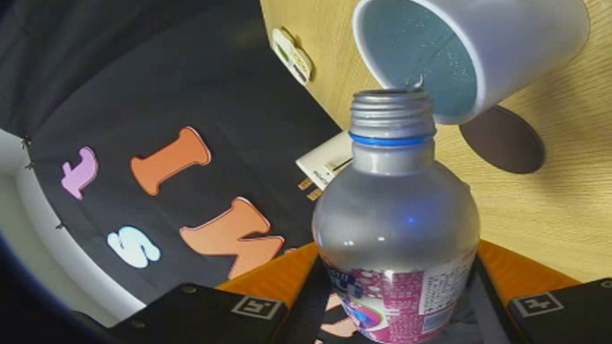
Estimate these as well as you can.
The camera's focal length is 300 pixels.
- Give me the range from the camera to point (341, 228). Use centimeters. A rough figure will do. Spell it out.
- ten centimetres
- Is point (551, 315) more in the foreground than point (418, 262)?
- yes
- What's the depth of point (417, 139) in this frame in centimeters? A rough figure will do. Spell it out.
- nine centimetres
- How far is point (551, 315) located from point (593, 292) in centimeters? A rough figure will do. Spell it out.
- two centimetres
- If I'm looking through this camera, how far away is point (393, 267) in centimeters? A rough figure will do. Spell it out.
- nine centimetres
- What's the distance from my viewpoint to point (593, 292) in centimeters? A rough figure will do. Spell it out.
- five centimetres
